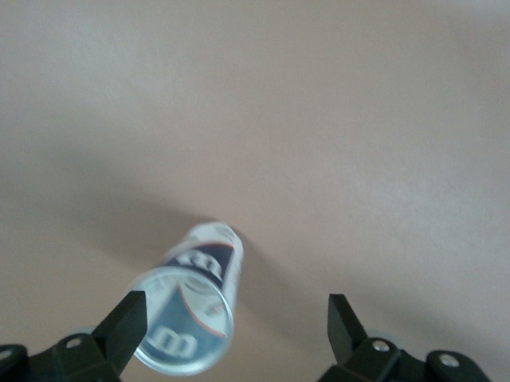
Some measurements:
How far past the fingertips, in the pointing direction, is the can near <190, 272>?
Roughly 2.4 in ahead of the tips.
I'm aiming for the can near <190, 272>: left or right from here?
Left.
